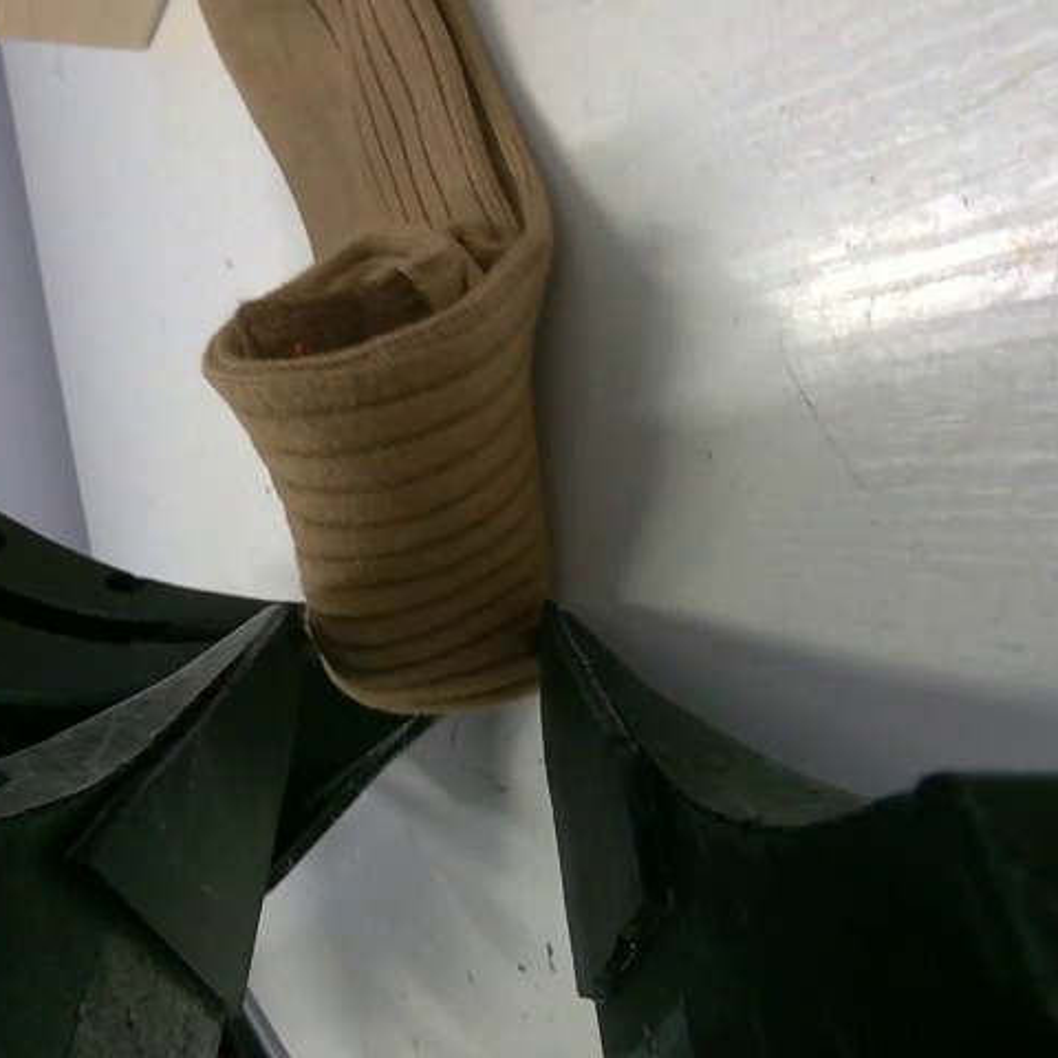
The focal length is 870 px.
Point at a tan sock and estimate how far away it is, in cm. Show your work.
Position in the image: (378, 375)
Edges: (205, 357), (529, 353)
Apparent size = √((529 - 205)² + (357 - 353)²) = 324 px
True size ≈ 5.0 cm
Depth = focal length × true size / apparent size = 870 × 5.0 / 324 = 13.4 cm
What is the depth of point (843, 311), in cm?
10.0
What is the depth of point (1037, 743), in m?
0.089
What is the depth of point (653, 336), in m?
0.127
